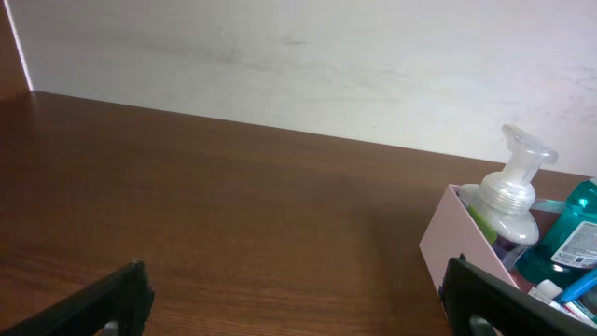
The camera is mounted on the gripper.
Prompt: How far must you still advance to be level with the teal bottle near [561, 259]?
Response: 17.5 centimeters.

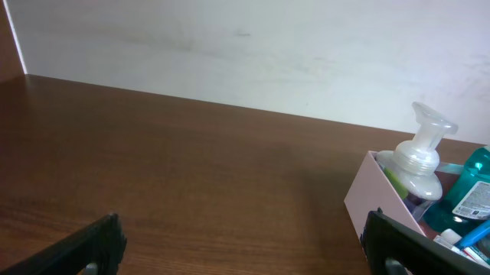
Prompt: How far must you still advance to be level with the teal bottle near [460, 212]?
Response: 17.5 centimeters.

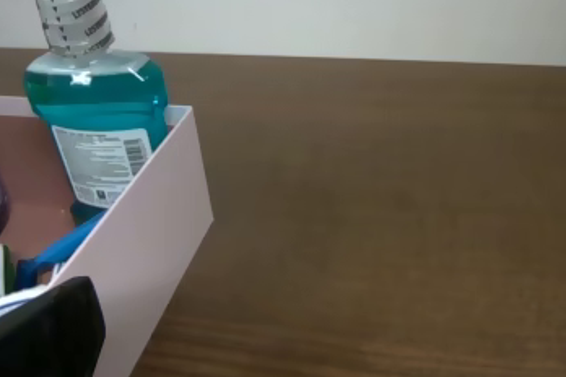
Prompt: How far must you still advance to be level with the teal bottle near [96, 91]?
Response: 18.7 centimeters.

